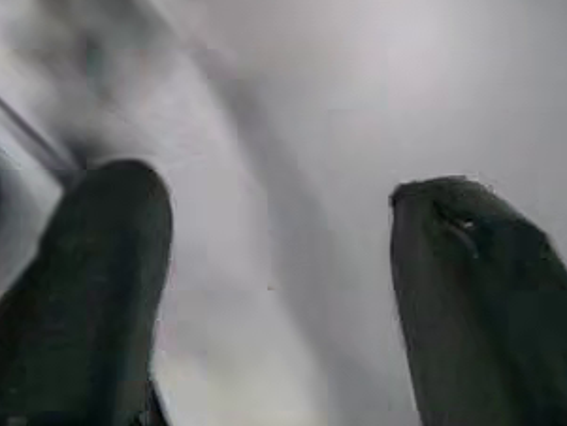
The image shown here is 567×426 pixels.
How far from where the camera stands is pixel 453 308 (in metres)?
0.079

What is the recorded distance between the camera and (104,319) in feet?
0.221

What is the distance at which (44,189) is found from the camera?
0.718 ft

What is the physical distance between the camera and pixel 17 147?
0.727 ft

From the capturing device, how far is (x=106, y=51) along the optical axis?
29.6cm

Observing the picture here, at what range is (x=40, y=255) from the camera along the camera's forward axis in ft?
0.247

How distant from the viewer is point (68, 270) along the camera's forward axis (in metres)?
0.072

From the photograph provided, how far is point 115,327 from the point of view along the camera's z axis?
6.7cm

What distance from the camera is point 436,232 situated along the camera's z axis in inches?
3.24
